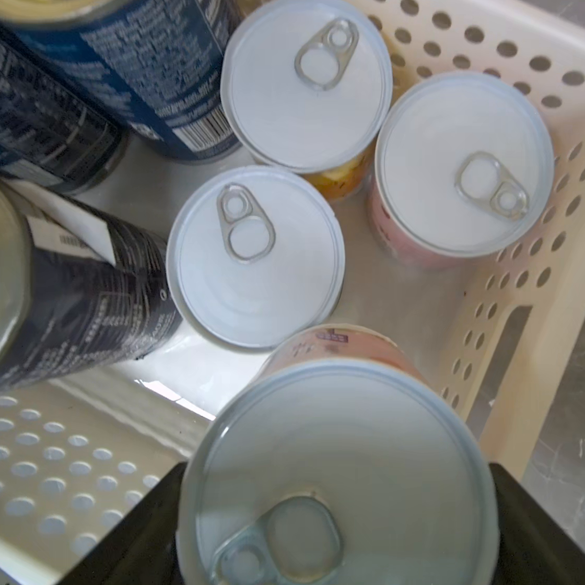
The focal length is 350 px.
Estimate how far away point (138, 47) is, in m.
0.12
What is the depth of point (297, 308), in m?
0.15
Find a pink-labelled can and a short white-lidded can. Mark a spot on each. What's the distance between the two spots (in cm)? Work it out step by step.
Pink-labelled can: pixel (459, 190), depth ≈ 15.2 cm
Short white-lidded can: pixel (257, 251), depth ≈ 15.4 cm
Gap across the image ≈ 9.1 cm
Depth gap = 15.4 - 15.2 = 0.2 cm
Total distance = sqrt(gap across the image^2 + depth gap^2) = sqrt(9.1^2 + 0.2^2) = 9.1 cm
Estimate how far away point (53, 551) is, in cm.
13.1
